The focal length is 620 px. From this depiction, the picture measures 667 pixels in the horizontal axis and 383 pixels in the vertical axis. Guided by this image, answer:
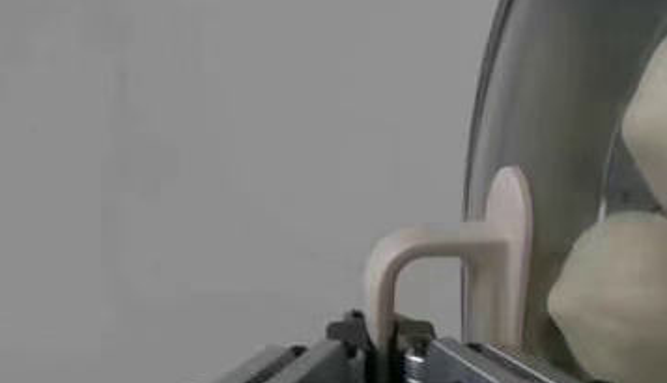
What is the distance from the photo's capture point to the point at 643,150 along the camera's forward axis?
0.189 metres

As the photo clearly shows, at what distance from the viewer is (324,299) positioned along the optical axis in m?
0.507

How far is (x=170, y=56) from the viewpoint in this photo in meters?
0.485

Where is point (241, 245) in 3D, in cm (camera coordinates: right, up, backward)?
(-7.4, -4.4, -50.1)

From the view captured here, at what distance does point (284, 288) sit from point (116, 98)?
20.3 centimetres

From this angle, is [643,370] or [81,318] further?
[81,318]

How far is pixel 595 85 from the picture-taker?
0.880 ft

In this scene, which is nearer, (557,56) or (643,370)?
(643,370)

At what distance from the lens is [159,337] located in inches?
20.02

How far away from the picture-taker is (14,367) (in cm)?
51.4

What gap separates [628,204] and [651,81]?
0.356 feet

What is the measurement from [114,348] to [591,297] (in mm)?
399

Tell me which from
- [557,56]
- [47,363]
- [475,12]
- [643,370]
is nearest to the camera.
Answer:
[643,370]

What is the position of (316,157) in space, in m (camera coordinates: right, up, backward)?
(-0.013, 0.027, -0.495)

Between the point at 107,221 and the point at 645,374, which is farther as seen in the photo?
the point at 107,221

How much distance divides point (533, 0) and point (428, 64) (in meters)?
0.247

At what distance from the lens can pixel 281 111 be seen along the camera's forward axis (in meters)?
0.490

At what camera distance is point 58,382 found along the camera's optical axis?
20.20 inches

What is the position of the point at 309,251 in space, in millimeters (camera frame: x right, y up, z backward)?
(-20, -48, -503)

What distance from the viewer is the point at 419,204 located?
500 millimetres

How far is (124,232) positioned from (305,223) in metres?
0.147

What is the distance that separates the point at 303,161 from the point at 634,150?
1.067 ft

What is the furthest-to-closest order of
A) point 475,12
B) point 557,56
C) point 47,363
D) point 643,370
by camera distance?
point 47,363 > point 475,12 > point 557,56 > point 643,370
